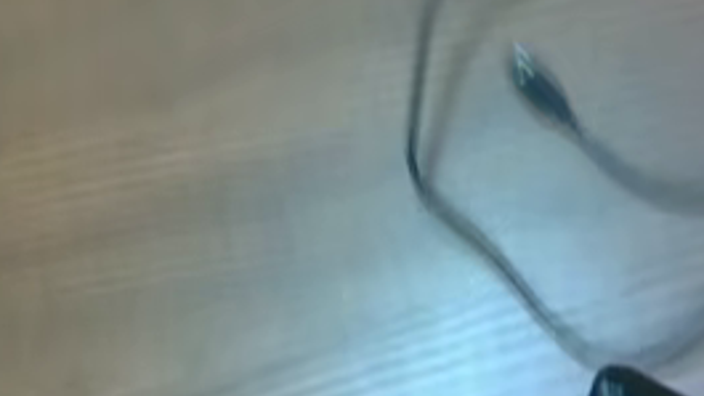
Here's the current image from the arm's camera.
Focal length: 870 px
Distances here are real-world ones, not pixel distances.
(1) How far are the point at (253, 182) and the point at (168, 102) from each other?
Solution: roughly 8.4 centimetres
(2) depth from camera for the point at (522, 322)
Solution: roughly 46.7 centimetres
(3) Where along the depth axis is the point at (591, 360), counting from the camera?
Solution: roughly 45.6 centimetres
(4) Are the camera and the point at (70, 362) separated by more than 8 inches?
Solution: yes
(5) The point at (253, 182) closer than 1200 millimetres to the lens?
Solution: yes
